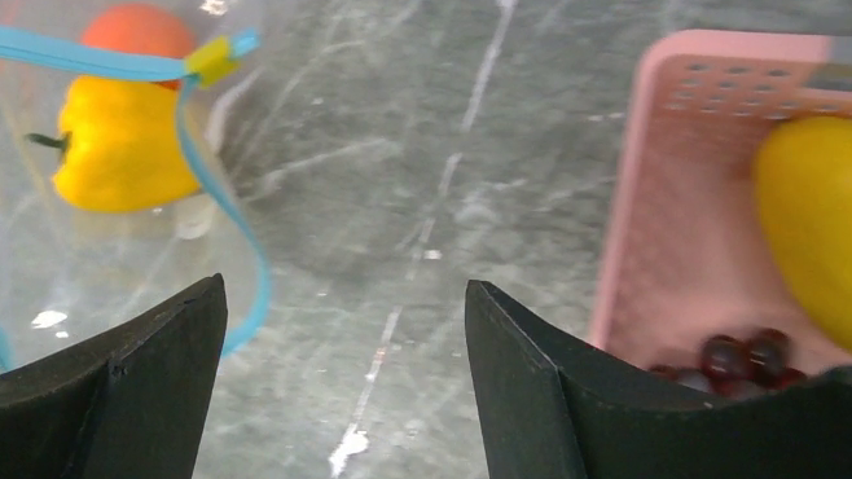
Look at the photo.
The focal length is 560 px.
Operator: Were the wrist camera rolled upside down about its lens axis, would the rounder yellow fruit located at <828, 162> show up to the left or right of the yellow bell pepper located at <122, 172>?
(A) right
(B) left
Robot: B
Operator: If the arm must stay on the far side of the yellow bell pepper located at <122, 172> from the rounder yellow fruit located at <828, 162>, which side of the yellow bell pepper located at <122, 172> should it be on, right or left?
(A) right
(B) left
Robot: B
